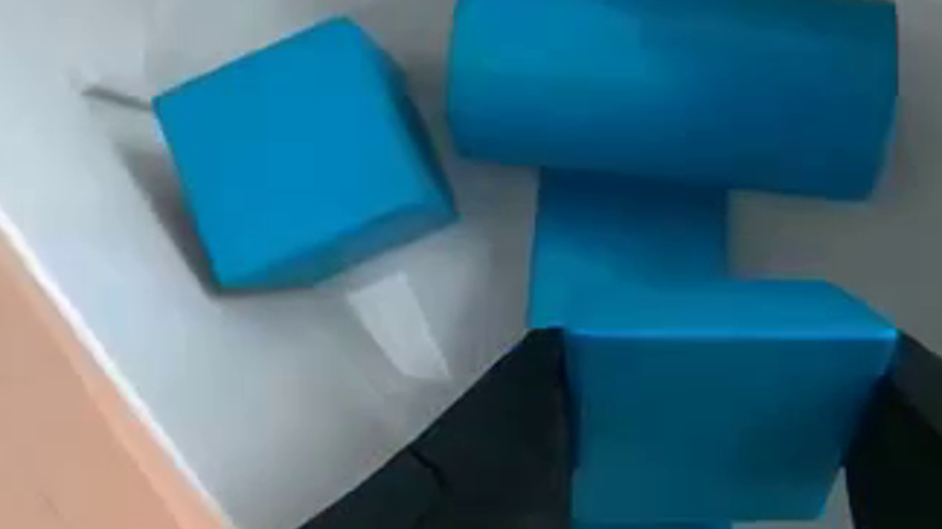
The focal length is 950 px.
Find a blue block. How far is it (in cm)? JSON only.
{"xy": [699, 82], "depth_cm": 12.9}
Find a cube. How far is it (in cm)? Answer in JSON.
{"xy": [725, 370], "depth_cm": 9.4}
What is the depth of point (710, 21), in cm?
13.0
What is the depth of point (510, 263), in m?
0.155
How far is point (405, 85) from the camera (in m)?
0.152
